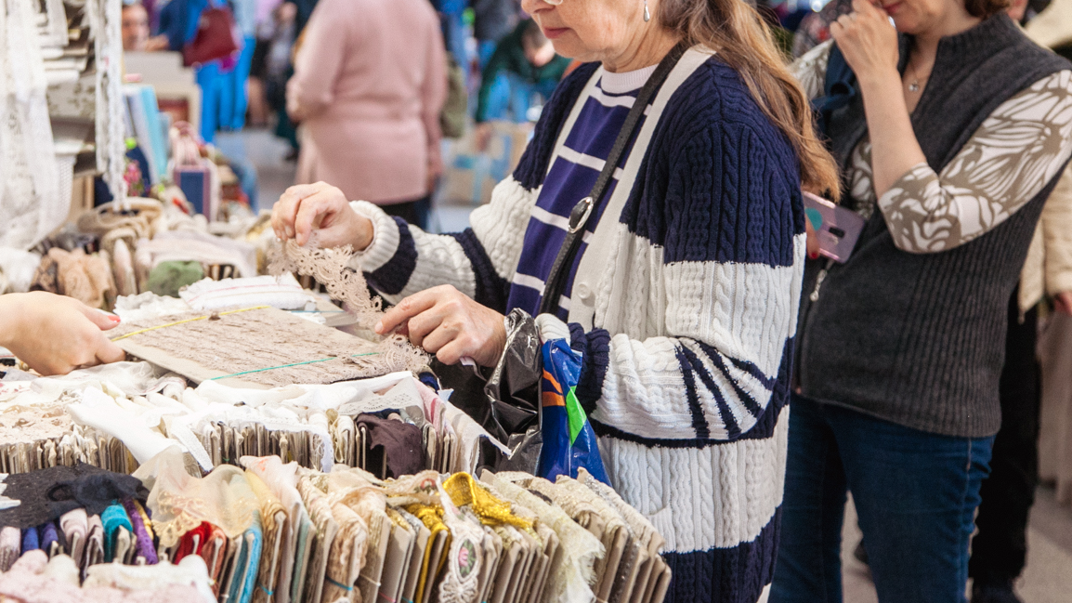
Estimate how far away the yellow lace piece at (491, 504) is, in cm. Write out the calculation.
Edges: (450, 475), (526, 528)
Physical size ≈ 9.3 cm
Size in pixels = √((526 − 450)² + (528 − 475)²) = 93 px
Focal length ≈ 1160 px
Depth = focal length × physical size / size in pixels = 1160 × 9.3 / 93 = 116.0 cm
